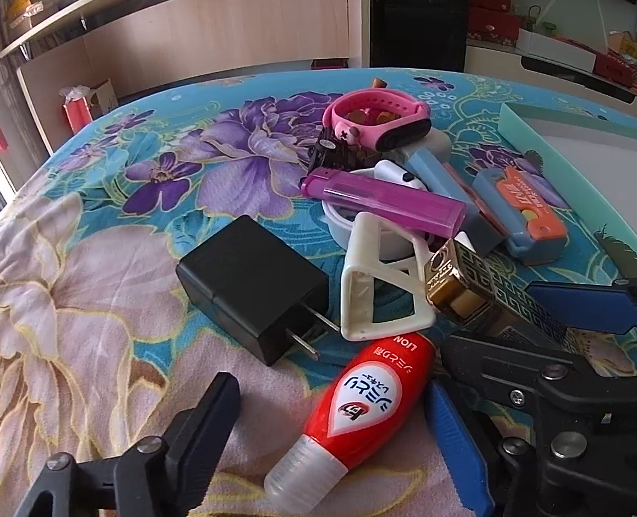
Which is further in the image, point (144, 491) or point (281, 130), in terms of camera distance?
point (281, 130)

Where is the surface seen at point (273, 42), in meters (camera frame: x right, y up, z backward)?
(-0.193, 0.911, -1.202)

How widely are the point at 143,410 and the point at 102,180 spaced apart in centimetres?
19.7

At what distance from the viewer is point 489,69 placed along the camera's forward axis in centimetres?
109.9

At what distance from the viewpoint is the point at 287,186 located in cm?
21.5

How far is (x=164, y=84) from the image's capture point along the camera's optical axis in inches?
52.76

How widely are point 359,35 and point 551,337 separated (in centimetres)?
105.2

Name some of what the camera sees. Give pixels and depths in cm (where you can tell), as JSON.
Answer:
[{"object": "clear cap", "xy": [305, 475]}, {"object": "black charger", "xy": [251, 286], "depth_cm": 12.4}, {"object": "purple lighter", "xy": [384, 198], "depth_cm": 14.8}, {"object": "pink watch", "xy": [378, 121]}]

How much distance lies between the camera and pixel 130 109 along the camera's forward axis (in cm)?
38.3

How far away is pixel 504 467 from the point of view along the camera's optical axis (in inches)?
2.34

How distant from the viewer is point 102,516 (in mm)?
83

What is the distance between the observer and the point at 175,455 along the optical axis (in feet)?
0.222

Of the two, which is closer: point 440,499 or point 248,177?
point 440,499

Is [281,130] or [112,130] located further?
[112,130]

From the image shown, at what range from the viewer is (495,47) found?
1083 mm

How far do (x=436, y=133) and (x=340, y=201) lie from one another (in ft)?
0.347

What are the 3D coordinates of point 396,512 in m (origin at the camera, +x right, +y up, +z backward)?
(0.025, -0.082, -0.085)

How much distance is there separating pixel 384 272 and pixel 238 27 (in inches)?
57.23
